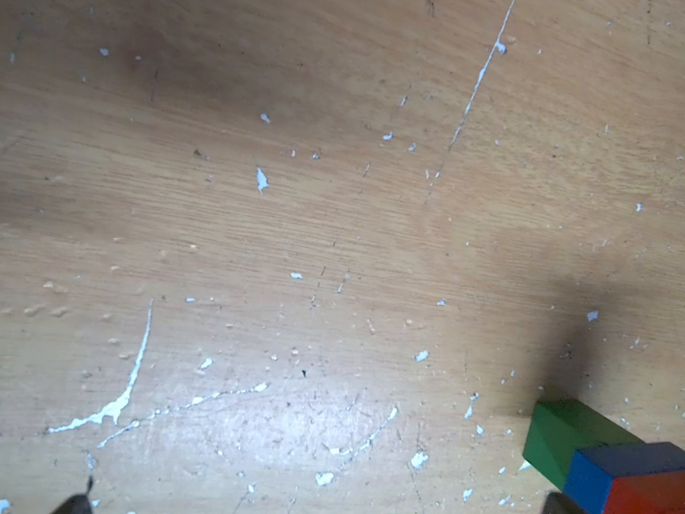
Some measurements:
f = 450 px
the spot at (484, 220) camera depth - 0.211 meters
closest to lens, the spot at (280, 231) or the spot at (29, 201) - The spot at (29, 201)
the spot at (67, 483) range from camera - 0.164 meters
